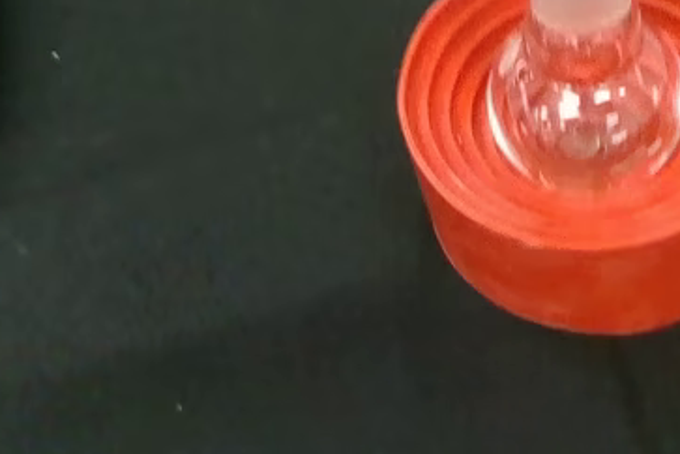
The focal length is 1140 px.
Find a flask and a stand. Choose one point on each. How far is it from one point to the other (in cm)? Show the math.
Flask: pixel (585, 60), depth ≈ 26.6 cm
Stand: pixel (596, 192), depth ≈ 27.6 cm
Gap in the image plane ≈ 3.2 cm
Depth gap = 27.6 − 26.6 = 1.0 cm
Straight-line distance = √(gap in the image plane² + depth gap²) = √(3.2² + 1.0²) = 3.4 cm
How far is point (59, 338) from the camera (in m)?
0.322
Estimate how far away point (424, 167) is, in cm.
27.4
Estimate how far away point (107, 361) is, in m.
0.315
